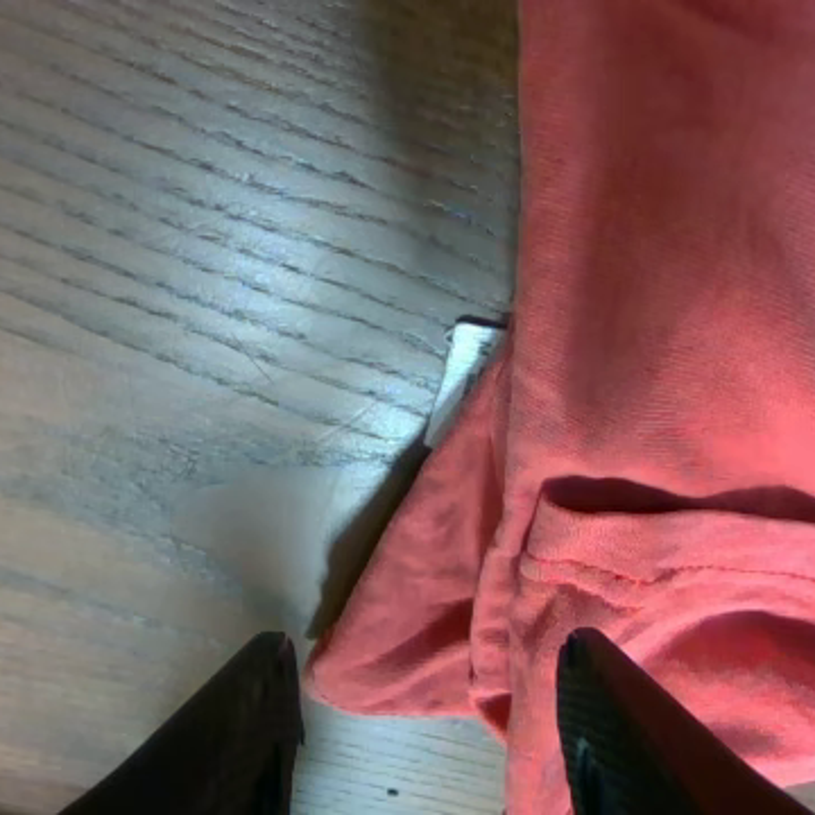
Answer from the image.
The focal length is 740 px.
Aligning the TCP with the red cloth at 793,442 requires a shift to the right.
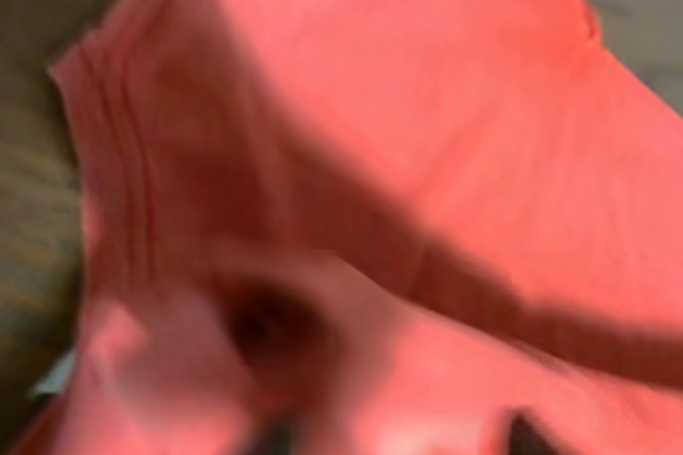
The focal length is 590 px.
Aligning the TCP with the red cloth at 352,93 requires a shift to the left.
